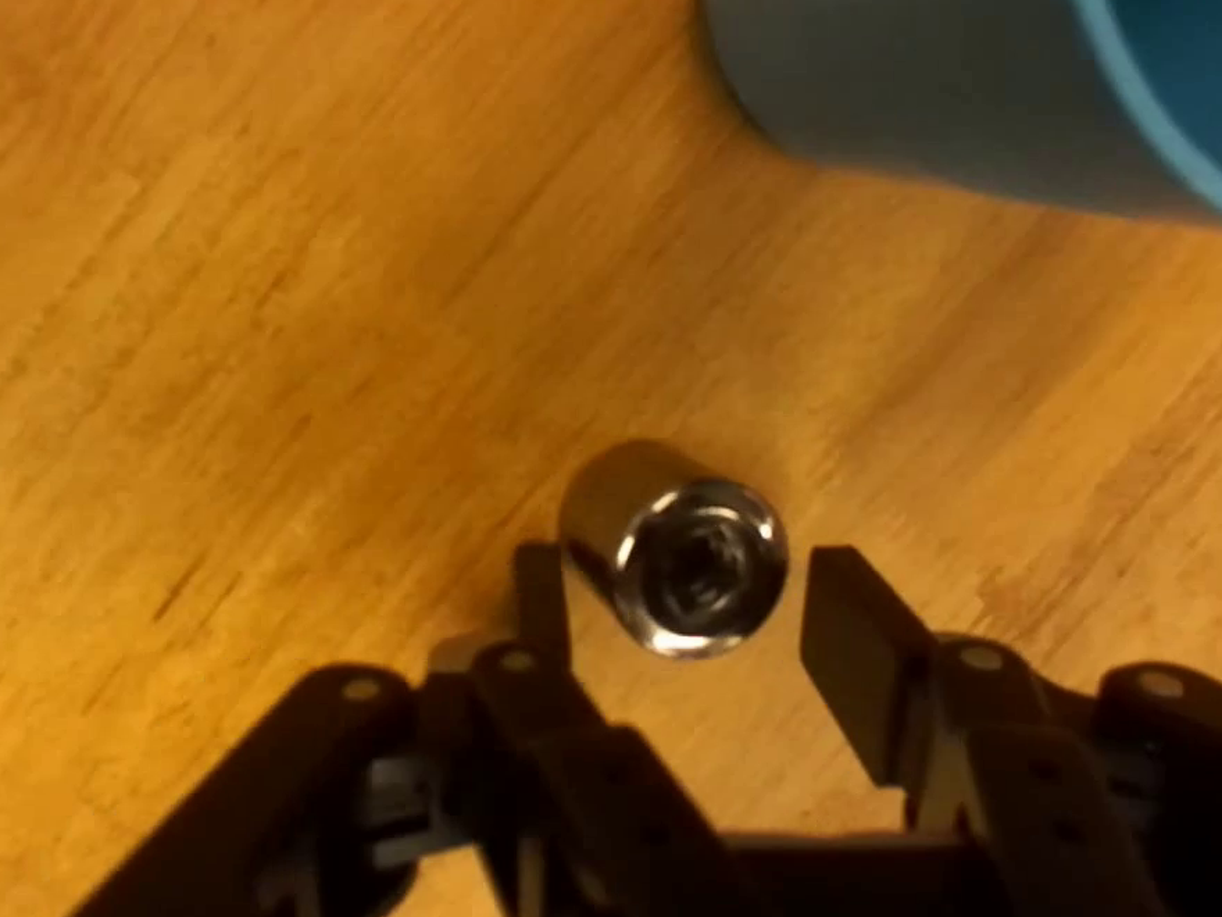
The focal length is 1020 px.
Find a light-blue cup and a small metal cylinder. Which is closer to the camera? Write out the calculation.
Light-blue cup: pixel (1106, 127), depth ~ 8.0 cm
Small metal cylinder: pixel (674, 537), depth ~ 15.0 cm
Depths: 8.0 < 15.0
Closer to the camera: light-blue cup
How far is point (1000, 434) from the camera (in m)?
0.179
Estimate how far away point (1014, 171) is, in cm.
10.0
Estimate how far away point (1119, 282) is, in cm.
17.6
